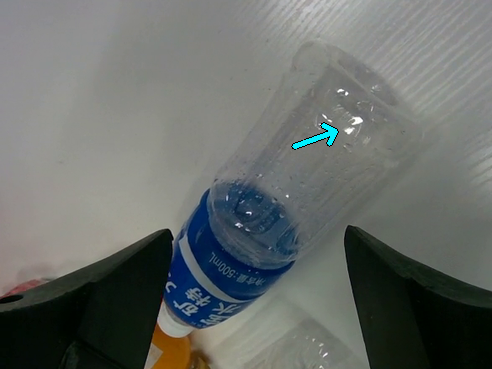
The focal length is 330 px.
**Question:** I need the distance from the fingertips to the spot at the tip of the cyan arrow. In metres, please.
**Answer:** Approximately 0.08 m

